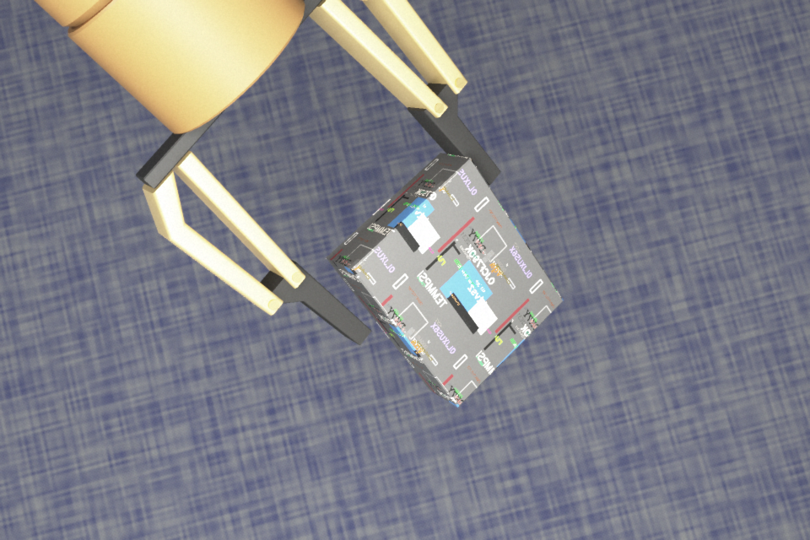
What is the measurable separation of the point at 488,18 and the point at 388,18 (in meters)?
0.394

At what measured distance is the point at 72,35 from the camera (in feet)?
1.162

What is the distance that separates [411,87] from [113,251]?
422 mm

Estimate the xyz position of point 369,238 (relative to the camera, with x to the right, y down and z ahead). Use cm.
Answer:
(-1.6, -1.4, 42.9)

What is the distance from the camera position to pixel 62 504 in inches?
28.99

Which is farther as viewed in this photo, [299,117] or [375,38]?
[299,117]

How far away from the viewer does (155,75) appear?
0.353m

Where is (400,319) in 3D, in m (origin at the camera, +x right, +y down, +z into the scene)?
(-0.002, 0.022, 0.431)

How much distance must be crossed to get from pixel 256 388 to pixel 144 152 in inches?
8.18

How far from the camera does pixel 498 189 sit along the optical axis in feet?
2.525

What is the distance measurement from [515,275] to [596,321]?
31.8 centimetres

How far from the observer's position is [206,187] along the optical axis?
381 millimetres

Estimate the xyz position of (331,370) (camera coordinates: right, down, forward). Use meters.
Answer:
(-0.057, 0.078, 0.750)

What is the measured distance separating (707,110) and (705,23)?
0.073 meters

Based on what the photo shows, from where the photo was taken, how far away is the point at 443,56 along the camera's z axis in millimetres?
420

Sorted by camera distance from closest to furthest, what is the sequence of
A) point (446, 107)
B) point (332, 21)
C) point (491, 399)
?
point (332, 21) < point (446, 107) < point (491, 399)

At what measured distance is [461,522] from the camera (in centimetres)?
73.5

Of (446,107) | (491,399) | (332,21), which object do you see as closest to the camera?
(332,21)

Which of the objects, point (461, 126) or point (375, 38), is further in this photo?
point (461, 126)

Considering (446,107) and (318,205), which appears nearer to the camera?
(446,107)

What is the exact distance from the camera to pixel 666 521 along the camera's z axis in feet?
2.413

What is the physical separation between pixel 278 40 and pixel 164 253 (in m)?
0.433

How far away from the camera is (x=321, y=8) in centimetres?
39.1
